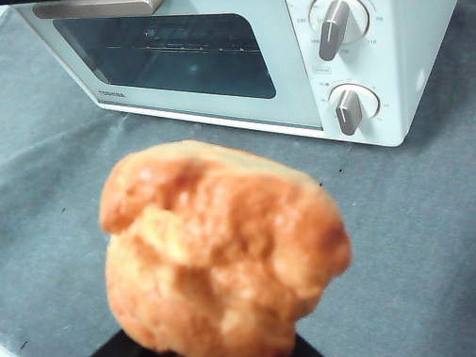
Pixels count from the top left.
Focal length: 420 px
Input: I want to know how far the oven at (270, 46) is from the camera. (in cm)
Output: About 31.1 centimeters.
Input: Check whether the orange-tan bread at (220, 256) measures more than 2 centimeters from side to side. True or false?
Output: True.
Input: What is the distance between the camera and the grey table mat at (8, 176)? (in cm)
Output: About 59.3 centimeters.
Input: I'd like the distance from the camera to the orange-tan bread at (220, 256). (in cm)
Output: About 7.8 centimeters.
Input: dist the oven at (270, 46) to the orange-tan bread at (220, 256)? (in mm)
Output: About 270 millimeters.
